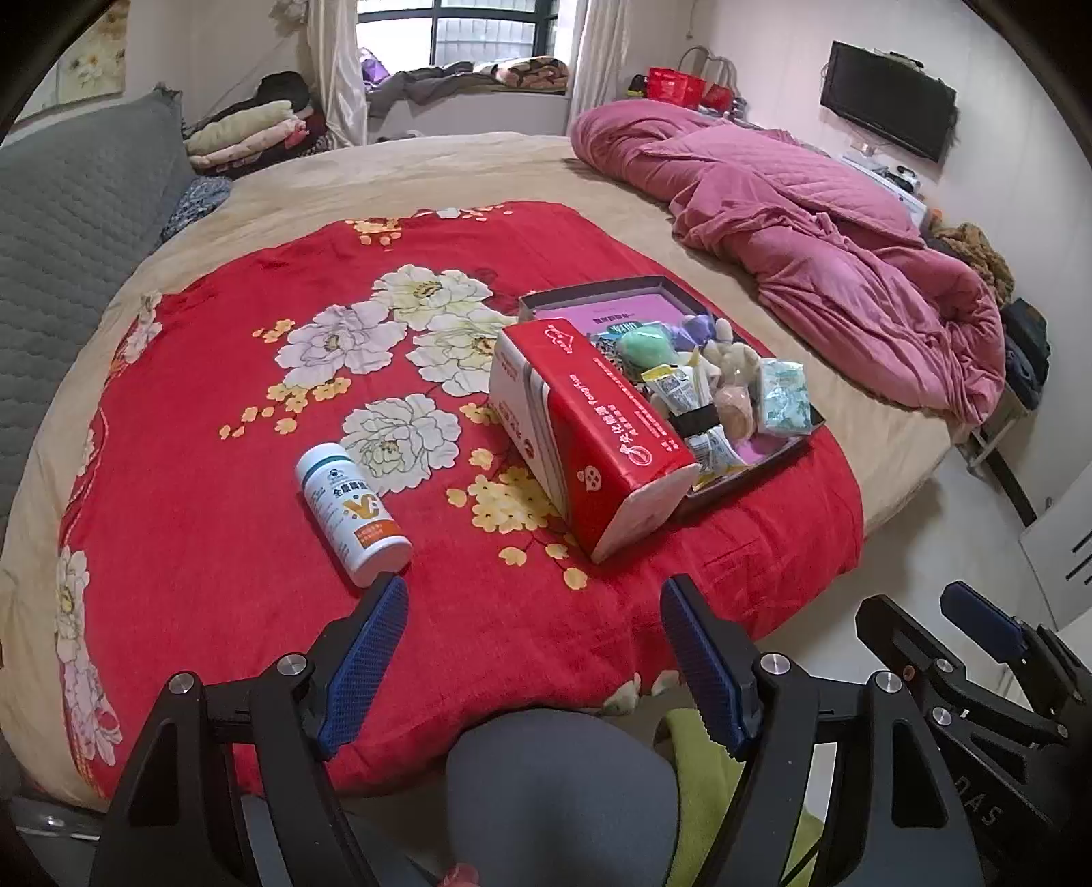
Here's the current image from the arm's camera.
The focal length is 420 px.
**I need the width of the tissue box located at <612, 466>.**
100 mm

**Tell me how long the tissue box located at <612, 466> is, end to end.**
192 mm

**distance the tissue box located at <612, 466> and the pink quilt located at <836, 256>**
588 mm

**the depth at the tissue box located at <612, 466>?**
255 mm

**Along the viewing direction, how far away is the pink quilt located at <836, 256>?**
483 mm

